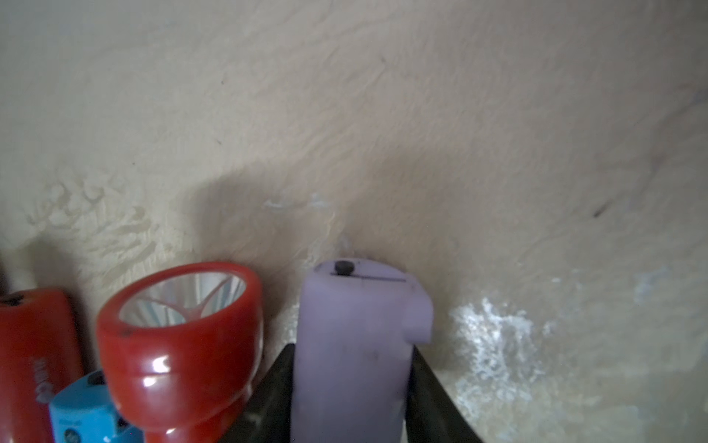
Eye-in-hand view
please estimate depth for the spot at pixel (519,37)
(Unit: centimetres) Leave out the unit.
7.4

So how far is the spot at pixel (590,140) from the spot at pixel (382,233)? (Unit: centimetres) Leave out the unit.
6.8

Taking 20 centimetres as the threshold, is the red flashlight at (179,337) beyond it from the camera? Yes or no?
No.

Estimate the distance between the camera and the blue flashlight at (82,410). (Unit: centimetres) Leave out the unit.
10.0

So how far away from us is the spot at pixel (590,140) in this picture? (Unit: centimetres) Leave out the unit.
7.5

What's the range from the camera to the spot at pixel (94,377)? (Unit: centimetres) Leave out the unit.
11.5

From where this photo was taken, how far away is the table at (382,115)? (Unit: centimetres) Leave out the unit.
8.5

